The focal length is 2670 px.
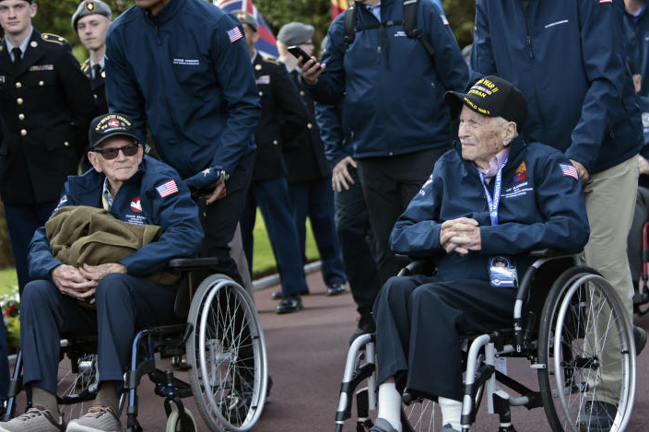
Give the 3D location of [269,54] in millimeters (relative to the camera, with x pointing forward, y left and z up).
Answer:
(27430, 564, 1660)

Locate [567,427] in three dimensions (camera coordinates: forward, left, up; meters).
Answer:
(10.29, -0.94, -0.82)

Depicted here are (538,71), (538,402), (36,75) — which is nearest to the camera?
(538,402)

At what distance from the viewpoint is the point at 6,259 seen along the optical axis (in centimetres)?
3258

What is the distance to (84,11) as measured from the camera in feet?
60.2

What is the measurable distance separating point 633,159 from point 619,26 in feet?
2.33

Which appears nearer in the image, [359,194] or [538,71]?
[538,71]

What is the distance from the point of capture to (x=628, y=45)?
17.6 m

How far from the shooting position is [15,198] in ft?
53.6

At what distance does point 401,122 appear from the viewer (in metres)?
14.8

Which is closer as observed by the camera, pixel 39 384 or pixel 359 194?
pixel 39 384

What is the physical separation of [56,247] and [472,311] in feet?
8.54

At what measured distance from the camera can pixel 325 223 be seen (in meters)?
23.9

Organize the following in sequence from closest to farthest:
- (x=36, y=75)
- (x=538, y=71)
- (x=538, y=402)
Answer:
(x=538, y=402)
(x=538, y=71)
(x=36, y=75)

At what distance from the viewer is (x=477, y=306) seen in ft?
34.3

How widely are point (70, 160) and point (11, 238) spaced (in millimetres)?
668

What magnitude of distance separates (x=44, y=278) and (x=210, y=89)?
1936 millimetres

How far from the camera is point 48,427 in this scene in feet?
36.4

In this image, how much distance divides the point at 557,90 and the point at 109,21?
700cm

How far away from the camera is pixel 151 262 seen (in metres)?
12.0

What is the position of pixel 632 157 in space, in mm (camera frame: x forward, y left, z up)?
(12397, -1437, 275)

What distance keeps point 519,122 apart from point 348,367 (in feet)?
5.36

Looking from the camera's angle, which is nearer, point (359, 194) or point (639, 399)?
point (639, 399)
